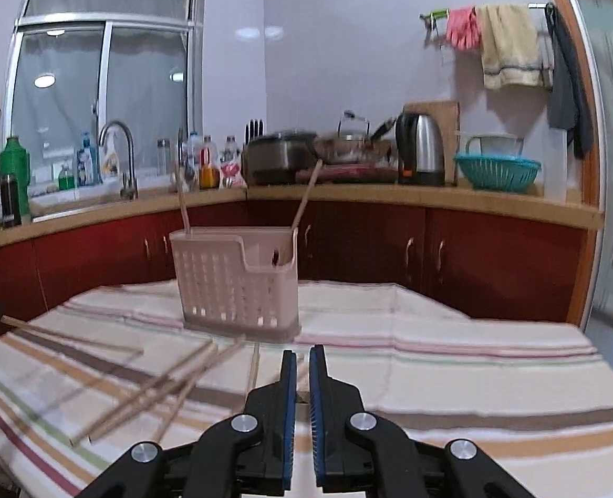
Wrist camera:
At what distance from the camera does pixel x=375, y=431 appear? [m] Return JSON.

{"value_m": 0.071}

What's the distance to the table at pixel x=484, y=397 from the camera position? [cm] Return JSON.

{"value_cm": 27.4}

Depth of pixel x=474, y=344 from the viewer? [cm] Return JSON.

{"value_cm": 38.3}

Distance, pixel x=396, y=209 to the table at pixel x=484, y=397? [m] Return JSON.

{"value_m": 0.558}

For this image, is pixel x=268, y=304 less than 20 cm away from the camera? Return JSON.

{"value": false}

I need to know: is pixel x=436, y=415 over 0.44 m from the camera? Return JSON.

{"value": false}

